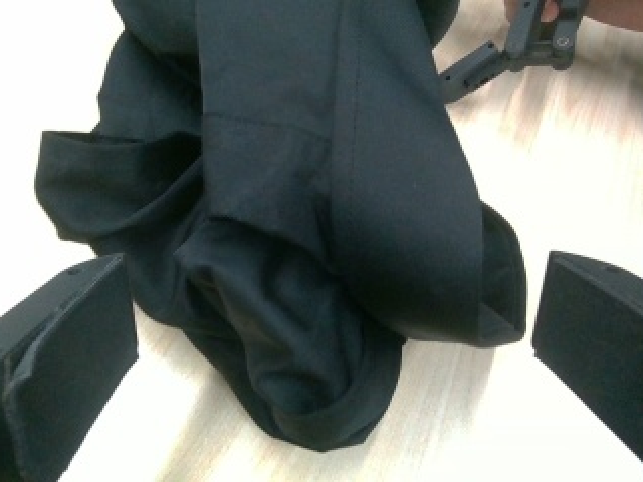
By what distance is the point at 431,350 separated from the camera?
0.630 ft

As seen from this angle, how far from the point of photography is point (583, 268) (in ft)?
0.280

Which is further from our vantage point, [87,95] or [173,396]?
[87,95]

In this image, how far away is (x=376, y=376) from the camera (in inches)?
5.15

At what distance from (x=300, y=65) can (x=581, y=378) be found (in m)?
0.099

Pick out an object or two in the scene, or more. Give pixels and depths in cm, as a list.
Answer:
- black garment [308, 250]: 11.4 cm

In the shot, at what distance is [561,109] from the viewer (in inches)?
12.05

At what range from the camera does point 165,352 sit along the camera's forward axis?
0.163 meters

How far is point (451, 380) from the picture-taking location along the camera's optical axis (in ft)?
0.616

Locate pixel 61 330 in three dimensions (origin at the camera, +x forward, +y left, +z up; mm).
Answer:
(64, 40, -14)

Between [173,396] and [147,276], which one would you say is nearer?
[147,276]

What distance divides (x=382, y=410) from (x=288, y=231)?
0.070 m

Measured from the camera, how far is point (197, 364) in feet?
0.537

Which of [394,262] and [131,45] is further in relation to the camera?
[131,45]

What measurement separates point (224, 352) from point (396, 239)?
0.072m

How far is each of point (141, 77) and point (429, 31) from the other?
132 millimetres

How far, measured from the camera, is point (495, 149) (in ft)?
0.881

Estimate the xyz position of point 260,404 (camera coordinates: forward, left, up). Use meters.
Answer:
(0.145, 0.021, -0.055)
